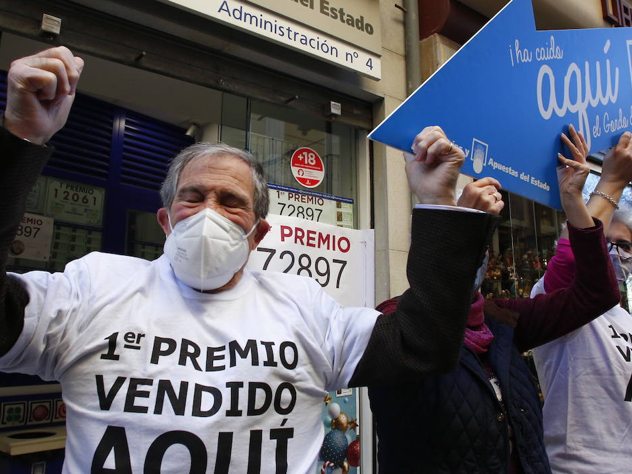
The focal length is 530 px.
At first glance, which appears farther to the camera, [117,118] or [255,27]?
[117,118]

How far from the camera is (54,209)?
13.4ft

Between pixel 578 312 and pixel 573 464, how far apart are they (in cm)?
61

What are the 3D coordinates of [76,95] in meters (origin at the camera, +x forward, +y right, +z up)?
(4.07, -1.89, 1.12)

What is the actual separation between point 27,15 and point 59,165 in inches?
62.4

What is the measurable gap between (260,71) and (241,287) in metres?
2.59

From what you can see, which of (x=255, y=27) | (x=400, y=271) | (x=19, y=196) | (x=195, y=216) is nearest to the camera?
(x=19, y=196)

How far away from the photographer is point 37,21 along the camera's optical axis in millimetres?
2690

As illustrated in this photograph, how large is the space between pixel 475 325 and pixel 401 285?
6.91ft

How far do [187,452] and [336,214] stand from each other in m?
2.95

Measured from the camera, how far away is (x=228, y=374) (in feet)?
3.95

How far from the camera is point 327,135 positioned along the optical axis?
4.14m

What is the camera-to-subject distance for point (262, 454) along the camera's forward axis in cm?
121

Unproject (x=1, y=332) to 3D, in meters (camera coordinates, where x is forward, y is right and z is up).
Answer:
(1.04, -0.63, -0.19)

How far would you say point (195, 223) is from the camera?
1.32m

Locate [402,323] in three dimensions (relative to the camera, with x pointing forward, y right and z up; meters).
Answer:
(1.35, 0.22, -0.22)

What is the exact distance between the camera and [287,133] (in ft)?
12.9

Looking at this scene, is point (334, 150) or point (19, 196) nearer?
point (19, 196)

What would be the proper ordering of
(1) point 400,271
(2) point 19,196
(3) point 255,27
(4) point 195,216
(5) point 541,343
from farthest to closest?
(1) point 400,271, (3) point 255,27, (5) point 541,343, (4) point 195,216, (2) point 19,196

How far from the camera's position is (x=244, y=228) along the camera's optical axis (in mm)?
1436

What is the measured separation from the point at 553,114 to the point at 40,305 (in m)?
1.96

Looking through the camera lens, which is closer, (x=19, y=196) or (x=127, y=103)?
(x=19, y=196)

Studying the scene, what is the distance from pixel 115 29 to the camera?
2977 mm
